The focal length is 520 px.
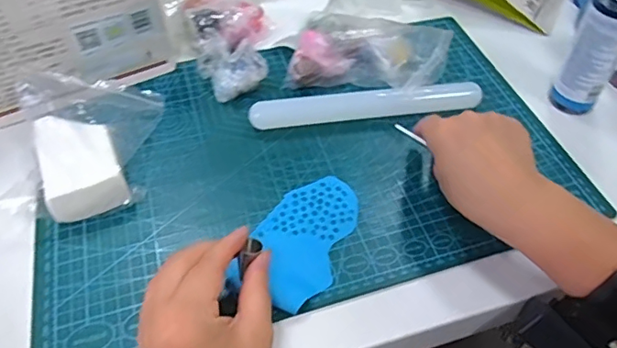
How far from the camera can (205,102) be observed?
0.507 m

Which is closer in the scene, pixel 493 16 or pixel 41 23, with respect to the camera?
pixel 41 23

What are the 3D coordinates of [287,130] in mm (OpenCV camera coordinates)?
(-19, -40, 483)

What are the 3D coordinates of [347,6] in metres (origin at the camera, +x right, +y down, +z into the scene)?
(0.047, -0.199, 0.616)

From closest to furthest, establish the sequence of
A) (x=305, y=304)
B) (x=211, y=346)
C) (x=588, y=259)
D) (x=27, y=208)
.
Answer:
(x=211, y=346)
(x=588, y=259)
(x=305, y=304)
(x=27, y=208)

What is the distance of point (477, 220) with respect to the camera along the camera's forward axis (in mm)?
369

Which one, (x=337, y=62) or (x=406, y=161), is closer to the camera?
(x=406, y=161)

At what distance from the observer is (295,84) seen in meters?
0.513

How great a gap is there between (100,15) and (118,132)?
10.7 cm

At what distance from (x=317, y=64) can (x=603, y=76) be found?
269mm

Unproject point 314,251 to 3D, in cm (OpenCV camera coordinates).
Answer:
(0.5, 5.8, 39.9)

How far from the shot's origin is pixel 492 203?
14.09 inches

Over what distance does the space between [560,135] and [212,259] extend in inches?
14.39

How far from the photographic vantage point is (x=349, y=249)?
1.321 feet

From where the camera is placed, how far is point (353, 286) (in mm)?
383

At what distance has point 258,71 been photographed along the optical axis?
50.7 centimetres

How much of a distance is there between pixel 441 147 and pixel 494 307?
123 millimetres

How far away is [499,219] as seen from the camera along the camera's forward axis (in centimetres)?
35.8

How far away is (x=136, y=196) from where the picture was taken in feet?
1.427

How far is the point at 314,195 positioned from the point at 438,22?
0.300m

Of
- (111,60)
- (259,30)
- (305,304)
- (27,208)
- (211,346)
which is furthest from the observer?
(259,30)

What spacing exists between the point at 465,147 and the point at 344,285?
5.20 inches

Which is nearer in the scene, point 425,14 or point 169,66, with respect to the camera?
point 169,66
